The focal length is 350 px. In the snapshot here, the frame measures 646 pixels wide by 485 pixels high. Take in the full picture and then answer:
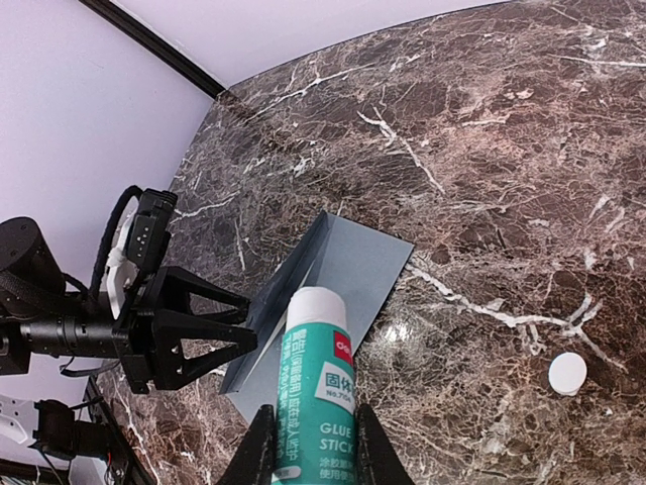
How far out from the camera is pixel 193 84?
2.448 ft

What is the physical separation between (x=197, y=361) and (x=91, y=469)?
53.8 centimetres

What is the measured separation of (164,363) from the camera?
8.70 inches

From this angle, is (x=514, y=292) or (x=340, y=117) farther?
(x=340, y=117)

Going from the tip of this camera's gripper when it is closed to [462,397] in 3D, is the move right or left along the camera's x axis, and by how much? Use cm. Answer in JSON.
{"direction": "right", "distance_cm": 9.9}

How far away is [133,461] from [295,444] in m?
0.499

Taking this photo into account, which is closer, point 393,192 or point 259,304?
point 393,192

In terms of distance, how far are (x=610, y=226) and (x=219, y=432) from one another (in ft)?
1.307

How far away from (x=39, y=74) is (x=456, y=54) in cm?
74.0

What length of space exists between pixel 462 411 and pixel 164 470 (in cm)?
37.8

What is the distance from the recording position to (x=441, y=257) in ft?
0.837

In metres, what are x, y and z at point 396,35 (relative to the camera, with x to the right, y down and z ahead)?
(0.113, -0.283, 0.407)

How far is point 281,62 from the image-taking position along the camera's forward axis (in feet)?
2.048

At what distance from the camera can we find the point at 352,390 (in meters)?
0.093

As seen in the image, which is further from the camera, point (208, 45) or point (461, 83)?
point (208, 45)

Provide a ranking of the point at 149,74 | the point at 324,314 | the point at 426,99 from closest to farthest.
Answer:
the point at 324,314 → the point at 426,99 → the point at 149,74

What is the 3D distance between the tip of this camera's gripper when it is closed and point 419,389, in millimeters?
158

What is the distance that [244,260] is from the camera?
0.409m

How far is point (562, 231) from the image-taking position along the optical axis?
19.9 centimetres

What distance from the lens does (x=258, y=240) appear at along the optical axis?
1.332ft

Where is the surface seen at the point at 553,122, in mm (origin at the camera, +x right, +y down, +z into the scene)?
(200, -100, 229)

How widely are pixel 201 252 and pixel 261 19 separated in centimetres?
41.4

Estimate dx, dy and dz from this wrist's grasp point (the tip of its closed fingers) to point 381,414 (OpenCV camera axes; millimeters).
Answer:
(49, 75, 139)

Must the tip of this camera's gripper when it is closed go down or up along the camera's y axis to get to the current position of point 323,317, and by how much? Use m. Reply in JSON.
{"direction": "up", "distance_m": 0.028}

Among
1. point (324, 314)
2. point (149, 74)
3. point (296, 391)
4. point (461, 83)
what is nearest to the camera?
point (296, 391)

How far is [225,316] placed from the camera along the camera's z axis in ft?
0.950

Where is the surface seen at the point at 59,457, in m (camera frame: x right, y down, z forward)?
(-0.385, 0.323, 0.354)
